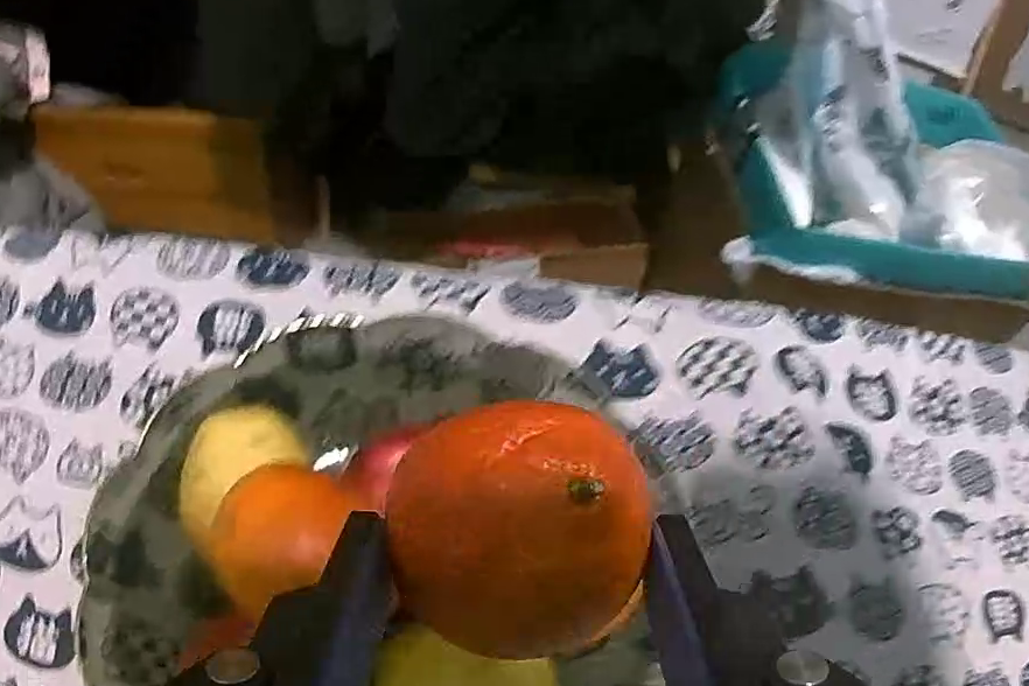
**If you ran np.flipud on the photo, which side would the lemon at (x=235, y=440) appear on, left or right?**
Left.

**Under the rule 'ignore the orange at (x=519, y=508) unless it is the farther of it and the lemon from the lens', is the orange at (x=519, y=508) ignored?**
Yes.

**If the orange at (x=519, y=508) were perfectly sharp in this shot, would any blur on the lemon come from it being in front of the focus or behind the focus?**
Behind the focus.

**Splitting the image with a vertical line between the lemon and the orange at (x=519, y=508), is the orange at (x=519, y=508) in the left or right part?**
Right.

